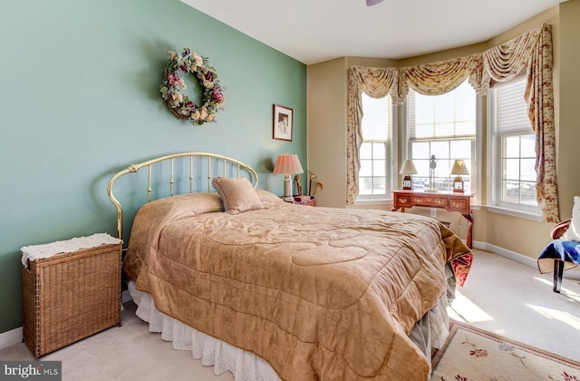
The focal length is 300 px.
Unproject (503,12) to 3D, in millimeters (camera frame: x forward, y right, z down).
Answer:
(3195, 2300, -1919)

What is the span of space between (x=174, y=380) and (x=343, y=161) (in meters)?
3.55

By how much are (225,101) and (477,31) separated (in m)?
3.18

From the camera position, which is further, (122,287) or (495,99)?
(495,99)

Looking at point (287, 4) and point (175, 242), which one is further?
point (287, 4)

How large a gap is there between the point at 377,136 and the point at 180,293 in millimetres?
3815

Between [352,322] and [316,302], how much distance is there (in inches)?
6.6

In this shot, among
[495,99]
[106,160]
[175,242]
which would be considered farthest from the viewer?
[495,99]

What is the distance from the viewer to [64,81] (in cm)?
214

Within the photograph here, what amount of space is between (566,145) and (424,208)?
1.87 metres

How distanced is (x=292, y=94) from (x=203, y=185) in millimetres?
2123

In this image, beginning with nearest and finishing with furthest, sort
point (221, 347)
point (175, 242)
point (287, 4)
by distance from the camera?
point (221, 347), point (175, 242), point (287, 4)

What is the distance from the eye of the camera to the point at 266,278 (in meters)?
1.41

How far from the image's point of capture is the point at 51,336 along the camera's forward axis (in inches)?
70.4

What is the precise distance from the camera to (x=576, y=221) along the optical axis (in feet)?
8.77

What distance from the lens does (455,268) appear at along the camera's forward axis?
2.32 m

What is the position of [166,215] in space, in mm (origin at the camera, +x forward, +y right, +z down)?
(2184, -911, 184)

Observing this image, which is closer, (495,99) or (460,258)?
(460,258)

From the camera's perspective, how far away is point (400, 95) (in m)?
4.52

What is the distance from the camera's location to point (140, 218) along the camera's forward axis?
7.62ft

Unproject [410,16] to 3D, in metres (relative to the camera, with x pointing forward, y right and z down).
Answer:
(3.25, 1.32, -1.90)

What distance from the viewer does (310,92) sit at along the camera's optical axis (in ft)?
15.7

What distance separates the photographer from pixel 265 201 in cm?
309
